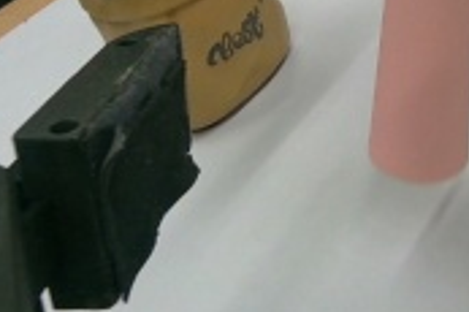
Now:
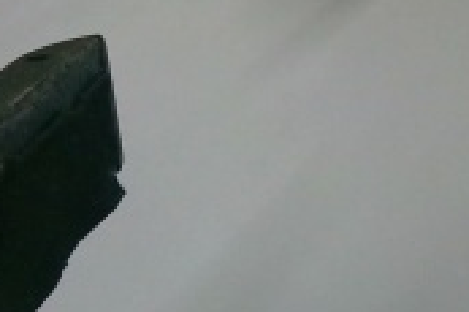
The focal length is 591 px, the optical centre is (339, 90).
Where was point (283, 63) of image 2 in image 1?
[151, 284]
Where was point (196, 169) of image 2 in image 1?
out of view
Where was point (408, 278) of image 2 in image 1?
out of view
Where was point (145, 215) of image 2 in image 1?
out of view
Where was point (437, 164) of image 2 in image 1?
out of view
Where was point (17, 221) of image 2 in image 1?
on the gripper
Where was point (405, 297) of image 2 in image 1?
out of view
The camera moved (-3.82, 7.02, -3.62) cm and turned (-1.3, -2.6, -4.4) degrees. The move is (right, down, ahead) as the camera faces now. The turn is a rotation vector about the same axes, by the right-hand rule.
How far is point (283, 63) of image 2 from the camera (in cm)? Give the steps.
Same point in image 1: (151, 284)
Lens distortion: small
With the camera's turn undone = (151, 284) rotated by (1.3, 2.6, 4.4) degrees = (168, 253)
Parallax in y = 253 - 63 = 190 px
Pixels from centre = 253 - 90 = 163 px
Depth = (focal length × move down - pixels from centre × move ahead) / parallax = (591 × 7.02 - 163 × (-3.62)) / 190 = (4148.82 - (-590.06)) / 190 = 4738.88 / 190 = 24.9 cm
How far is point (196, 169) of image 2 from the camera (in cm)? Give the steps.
Same point in image 1: out of view, so can't triangulate
Depth ≈ 21.2 cm
